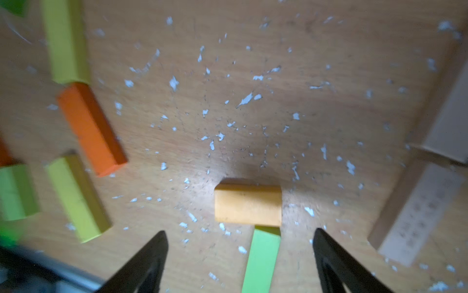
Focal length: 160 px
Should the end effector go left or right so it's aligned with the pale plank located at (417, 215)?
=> right
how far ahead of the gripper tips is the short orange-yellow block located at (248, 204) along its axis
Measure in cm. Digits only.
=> 4.3
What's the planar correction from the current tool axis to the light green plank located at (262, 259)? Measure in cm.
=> 2.2 to the right; 6.6 down
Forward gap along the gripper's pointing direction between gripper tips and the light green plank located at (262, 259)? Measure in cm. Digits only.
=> 2.8
